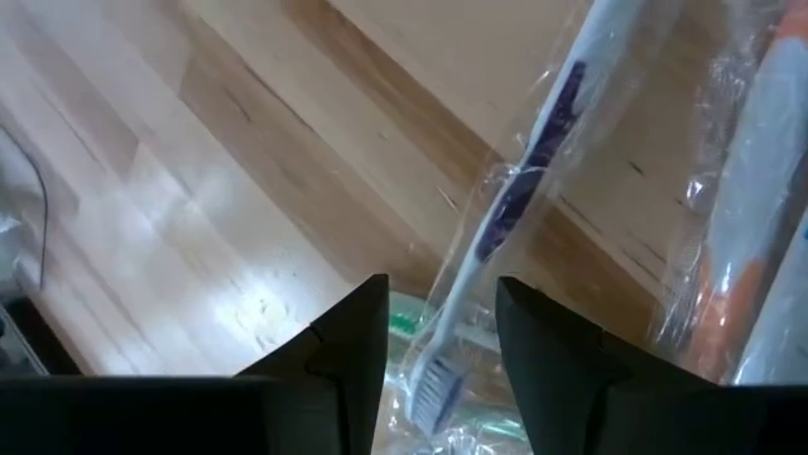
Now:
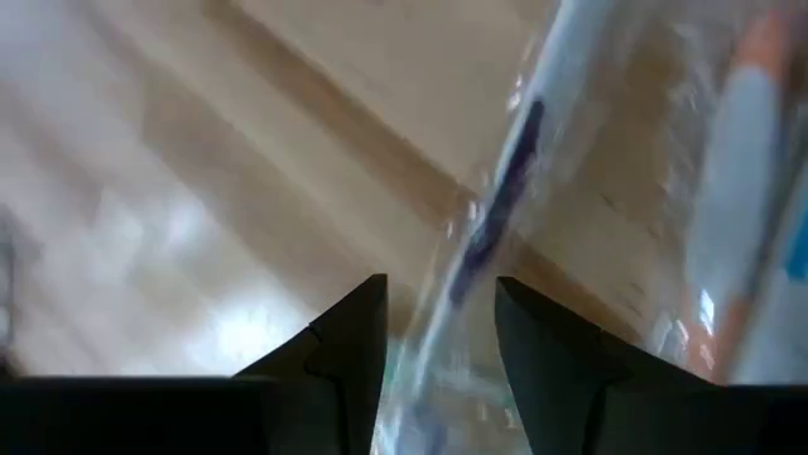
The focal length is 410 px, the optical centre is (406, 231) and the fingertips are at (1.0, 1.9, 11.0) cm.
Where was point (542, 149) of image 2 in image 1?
[577, 114]
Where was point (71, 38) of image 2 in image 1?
out of view
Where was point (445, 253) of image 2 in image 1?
[473, 213]
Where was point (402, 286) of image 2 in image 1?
[428, 243]
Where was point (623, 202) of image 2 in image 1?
[652, 171]
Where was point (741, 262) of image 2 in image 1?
[766, 231]
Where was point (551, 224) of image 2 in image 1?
[579, 187]
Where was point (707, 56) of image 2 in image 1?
[751, 23]
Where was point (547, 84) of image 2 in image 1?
[587, 50]
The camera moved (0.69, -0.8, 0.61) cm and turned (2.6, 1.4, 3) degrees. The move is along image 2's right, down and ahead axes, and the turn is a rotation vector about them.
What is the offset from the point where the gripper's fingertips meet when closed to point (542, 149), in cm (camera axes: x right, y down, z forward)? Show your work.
In image 1: (577, 114)
Lens distortion: small, but there's too little parallax to triangulate reliably
Depth ≈ 11.7 cm
Right of the camera = (x - centre x) · depth / focal length = (542 - 406) · 11.7 / 410 = 3.9 cm
Down from the camera = (y - centre y) · depth / focal length = (149 - 231) · 11.7 / 410 = -2.3 cm
From the fingertips = (right, down, depth) - fingertips = (3.9, -2.3, 11.7) - (1.0, 1.9, 11.0) = (2.9, -4.2, 0.7) cm
Is that point where the fingertips would close? no
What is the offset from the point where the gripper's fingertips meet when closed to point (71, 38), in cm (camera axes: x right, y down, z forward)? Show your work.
In image 1: out of view, so can't triangulate
Depth ≈ 20.2 cm
Right of the camera ≈ -16.8 cm
Down from the camera ≈ -9.6 cm
From the fingertips = (right, down, depth) - fingertips = (-16.8, -9.6, 20.2) - (1.0, 1.9, 11.0) = (-17.8, -11.5, 9.2) cm
Is that point where the fingertips would close? no
